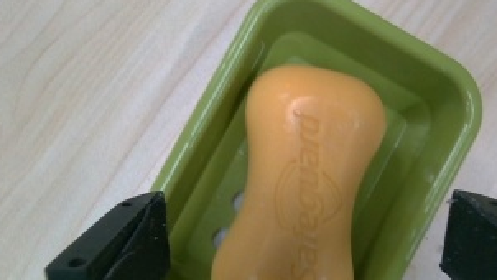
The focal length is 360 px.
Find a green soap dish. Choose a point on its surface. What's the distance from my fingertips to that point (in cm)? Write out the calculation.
Where the fingertips would meet: pixel (302, 211), depth ≈ 11.4 cm
Green soap dish: pixel (450, 114), depth ≈ 13.7 cm
Ahead = object depth − fingertip depth = 13.7 − 11.4 = 2.3 cm
Right of the fingertips ≈ 5.9 cm
Down from the fingertips ≈ -3.6 cm
Distance = √(ahead² + right² + down²) = √(2.3² + 5.9² + (-3.6)²) = 7.3 cm
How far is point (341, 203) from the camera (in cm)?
12.2
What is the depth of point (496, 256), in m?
0.077
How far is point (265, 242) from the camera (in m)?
0.120
